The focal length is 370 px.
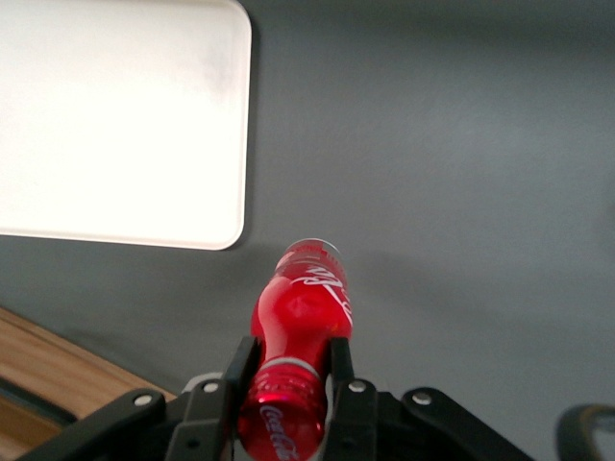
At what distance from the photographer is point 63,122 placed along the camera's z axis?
420 mm

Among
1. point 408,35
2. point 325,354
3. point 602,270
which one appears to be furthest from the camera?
point 602,270

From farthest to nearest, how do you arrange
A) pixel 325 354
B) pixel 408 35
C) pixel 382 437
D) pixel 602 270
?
1. pixel 602 270
2. pixel 408 35
3. pixel 325 354
4. pixel 382 437

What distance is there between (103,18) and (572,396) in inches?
28.28

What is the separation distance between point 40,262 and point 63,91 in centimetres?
20.5

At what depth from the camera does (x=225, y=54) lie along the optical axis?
1.336 ft

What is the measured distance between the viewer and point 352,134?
42.0cm

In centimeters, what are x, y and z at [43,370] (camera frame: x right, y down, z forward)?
(-29.1, 15.2, 39.8)

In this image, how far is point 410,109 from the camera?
415 mm

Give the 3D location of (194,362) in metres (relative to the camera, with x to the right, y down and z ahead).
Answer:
(-0.147, 0.165, 0.463)

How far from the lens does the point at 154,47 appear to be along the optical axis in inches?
16.02

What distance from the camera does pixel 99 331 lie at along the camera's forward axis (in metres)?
0.46

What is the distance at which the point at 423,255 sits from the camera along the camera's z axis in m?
0.44

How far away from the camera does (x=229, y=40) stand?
40.5 cm

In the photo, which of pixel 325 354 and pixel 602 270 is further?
pixel 602 270

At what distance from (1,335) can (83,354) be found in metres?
0.09

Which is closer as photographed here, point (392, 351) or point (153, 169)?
point (153, 169)

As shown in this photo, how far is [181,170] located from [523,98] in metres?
0.40

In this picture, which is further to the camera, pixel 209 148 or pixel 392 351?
pixel 392 351

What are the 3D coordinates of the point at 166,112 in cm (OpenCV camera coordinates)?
(-16.5, -13.4, 41.8)

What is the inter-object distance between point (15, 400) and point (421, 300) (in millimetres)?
427

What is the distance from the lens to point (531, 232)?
0.44 metres

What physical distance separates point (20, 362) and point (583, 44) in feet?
2.31
